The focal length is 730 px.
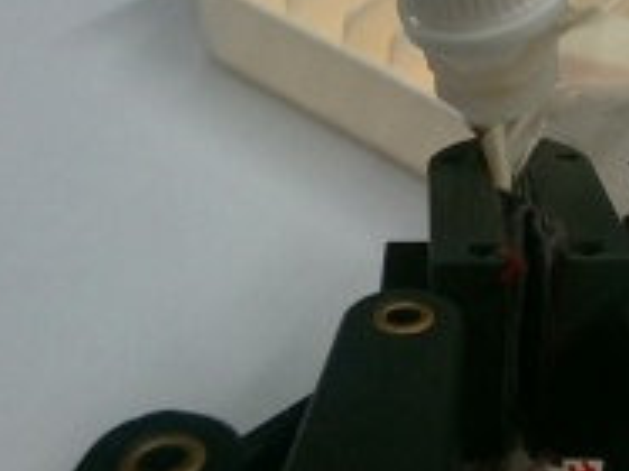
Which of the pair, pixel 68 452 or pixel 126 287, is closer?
pixel 68 452

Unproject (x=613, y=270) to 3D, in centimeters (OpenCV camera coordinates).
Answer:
(3.1, 0.4, 7.3)

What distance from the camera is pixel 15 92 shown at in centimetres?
32.7

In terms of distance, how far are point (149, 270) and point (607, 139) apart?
0.647ft

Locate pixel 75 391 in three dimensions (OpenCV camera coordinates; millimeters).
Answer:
(-71, 47, 239)

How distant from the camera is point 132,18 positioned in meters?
0.366

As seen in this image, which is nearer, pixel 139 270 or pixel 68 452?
pixel 68 452

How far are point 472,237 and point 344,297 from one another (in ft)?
0.611

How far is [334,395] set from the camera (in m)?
0.064

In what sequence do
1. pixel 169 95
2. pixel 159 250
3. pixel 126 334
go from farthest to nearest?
pixel 169 95
pixel 159 250
pixel 126 334

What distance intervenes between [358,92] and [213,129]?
68 mm

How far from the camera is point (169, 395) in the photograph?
0.786 ft

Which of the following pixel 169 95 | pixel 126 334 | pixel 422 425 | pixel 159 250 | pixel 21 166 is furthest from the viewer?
pixel 169 95

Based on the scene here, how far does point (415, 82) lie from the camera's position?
265 mm

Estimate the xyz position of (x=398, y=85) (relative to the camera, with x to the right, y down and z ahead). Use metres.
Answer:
(0.031, -0.056, 0.267)

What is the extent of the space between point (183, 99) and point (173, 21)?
0.194 ft

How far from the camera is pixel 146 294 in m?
0.263

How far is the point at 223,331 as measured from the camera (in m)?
0.255

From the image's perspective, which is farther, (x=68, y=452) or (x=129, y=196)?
(x=129, y=196)

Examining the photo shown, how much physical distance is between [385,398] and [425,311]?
1.3cm

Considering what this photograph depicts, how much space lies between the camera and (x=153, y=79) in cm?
33.8

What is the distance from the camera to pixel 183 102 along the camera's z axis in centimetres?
32.8

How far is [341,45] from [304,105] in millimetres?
50
